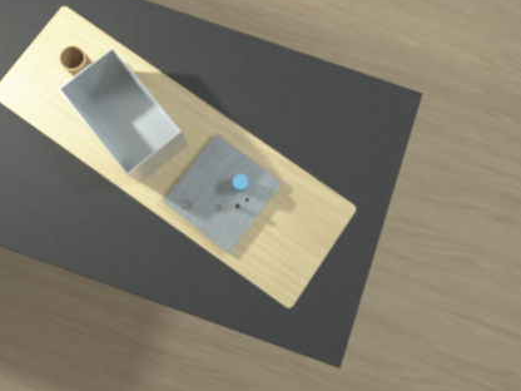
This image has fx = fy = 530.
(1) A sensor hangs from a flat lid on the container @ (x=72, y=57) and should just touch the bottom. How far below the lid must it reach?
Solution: 7.7 centimetres
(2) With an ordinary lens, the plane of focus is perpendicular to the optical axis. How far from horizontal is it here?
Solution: 6°
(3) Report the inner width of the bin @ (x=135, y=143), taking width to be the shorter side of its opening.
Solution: 10.6 centimetres
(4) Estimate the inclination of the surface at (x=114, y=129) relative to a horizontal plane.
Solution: 0°
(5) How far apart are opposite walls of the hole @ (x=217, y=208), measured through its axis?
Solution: 1.6 centimetres
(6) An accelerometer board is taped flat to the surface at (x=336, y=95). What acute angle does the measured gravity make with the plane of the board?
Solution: 90°
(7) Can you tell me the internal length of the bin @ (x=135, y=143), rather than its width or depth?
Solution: 17.8 centimetres
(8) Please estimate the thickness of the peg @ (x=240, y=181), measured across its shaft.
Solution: 2.5 centimetres
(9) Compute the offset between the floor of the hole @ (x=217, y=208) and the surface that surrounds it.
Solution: 0.7 centimetres
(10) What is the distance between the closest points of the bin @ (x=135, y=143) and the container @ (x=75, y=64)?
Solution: 2.4 centimetres
